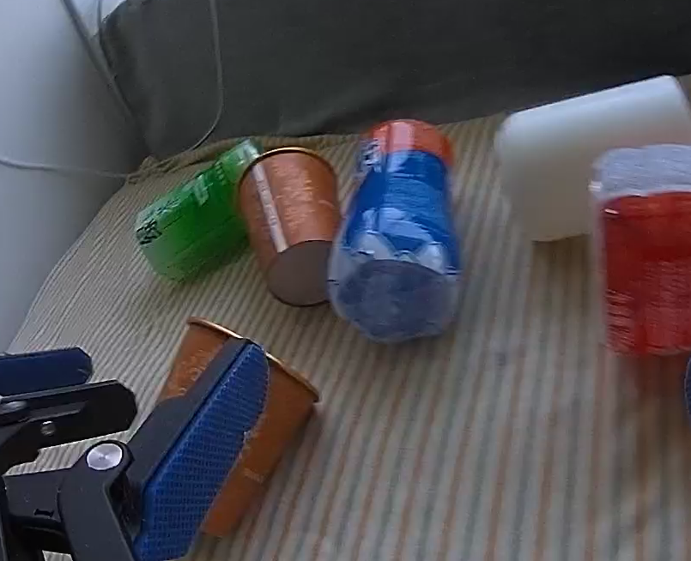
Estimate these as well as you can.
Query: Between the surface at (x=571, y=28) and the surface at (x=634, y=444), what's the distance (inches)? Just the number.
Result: 13.6
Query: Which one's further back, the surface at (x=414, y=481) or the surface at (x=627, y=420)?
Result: surface at (x=414, y=481)
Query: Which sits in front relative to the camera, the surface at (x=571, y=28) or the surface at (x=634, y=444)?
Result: surface at (x=634, y=444)
